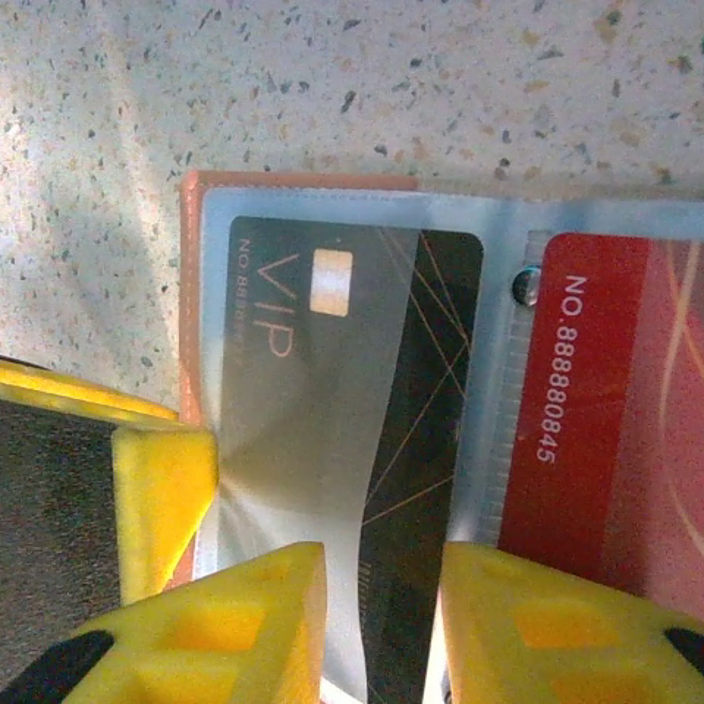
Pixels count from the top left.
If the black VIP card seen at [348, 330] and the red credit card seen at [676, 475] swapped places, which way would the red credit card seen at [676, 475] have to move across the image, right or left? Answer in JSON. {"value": "left"}
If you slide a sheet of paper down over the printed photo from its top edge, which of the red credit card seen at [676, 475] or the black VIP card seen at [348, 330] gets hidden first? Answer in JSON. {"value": "the black VIP card"}
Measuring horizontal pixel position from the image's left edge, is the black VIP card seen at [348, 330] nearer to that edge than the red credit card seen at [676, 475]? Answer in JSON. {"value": "yes"}
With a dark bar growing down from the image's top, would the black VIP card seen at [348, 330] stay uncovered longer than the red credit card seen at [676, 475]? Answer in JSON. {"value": "no"}
